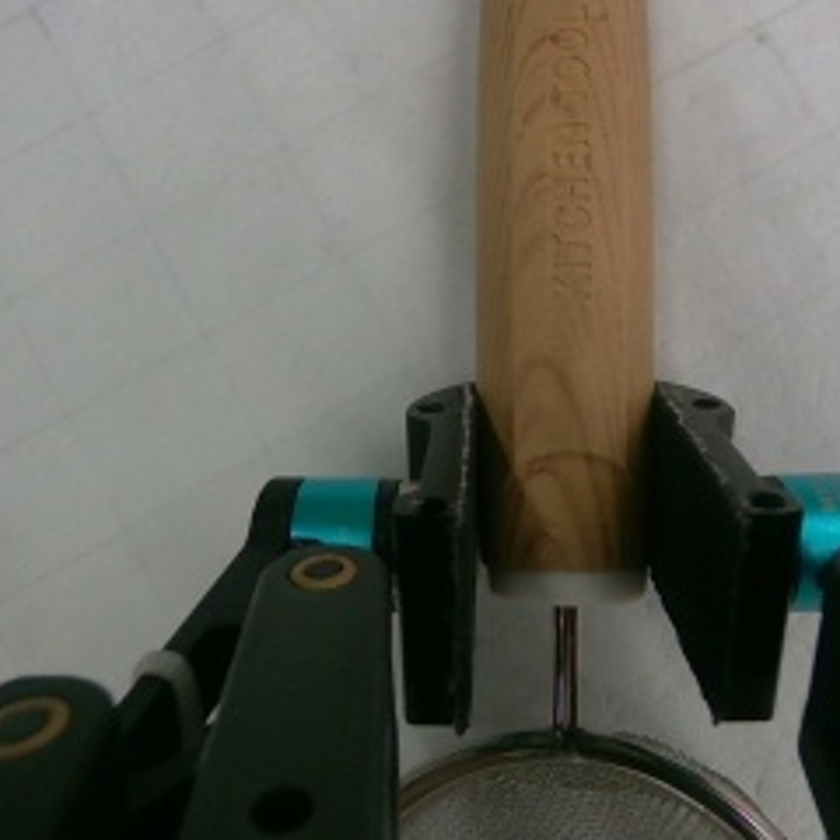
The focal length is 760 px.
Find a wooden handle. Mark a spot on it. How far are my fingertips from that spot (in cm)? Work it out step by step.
Where the fingertips would meet: at (542, 463), depth ~ 11.2 cm
Wooden handle: at (561, 120), depth ~ 8.7 cm
Ahead = object depth - fingertip depth = 8.7 - 11.2 = -2.5 cm
Right of the fingertips ~ 0.0 cm
Down from the fingertips ~ -4.1 cm
Total distance = sqrt(ahead**2 + right**2 + down**2) = sqrt((-2.5)**2 + 0.0**2 + (-4.1)**2) = 4.8 cm
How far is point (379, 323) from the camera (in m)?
0.11
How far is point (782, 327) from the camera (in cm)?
11.2
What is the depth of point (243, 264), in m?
0.12
